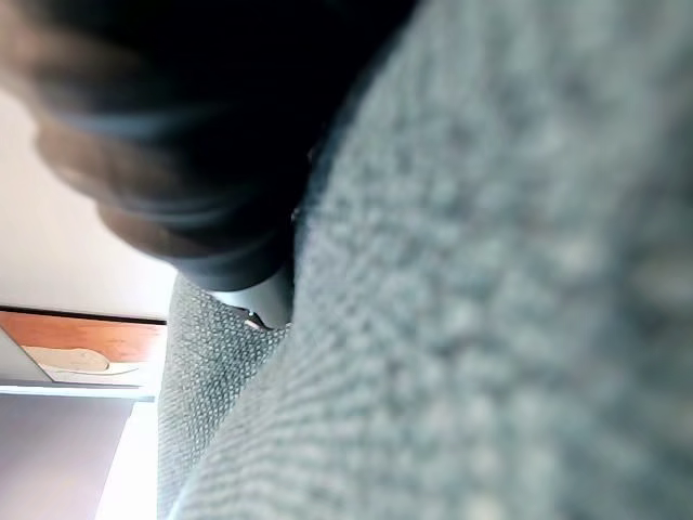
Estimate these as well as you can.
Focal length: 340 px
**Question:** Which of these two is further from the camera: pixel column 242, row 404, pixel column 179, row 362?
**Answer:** Pixel column 179, row 362

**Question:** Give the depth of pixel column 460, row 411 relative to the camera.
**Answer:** About 1.8 in

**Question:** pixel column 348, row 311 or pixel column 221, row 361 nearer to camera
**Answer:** Pixel column 348, row 311

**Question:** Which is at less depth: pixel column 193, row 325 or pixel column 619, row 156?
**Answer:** Pixel column 619, row 156

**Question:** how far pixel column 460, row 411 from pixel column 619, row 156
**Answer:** About 1.4 in

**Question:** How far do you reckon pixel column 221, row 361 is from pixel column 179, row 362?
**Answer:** About 0.9 in

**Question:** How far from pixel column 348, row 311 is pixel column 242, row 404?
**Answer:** About 2.0 in

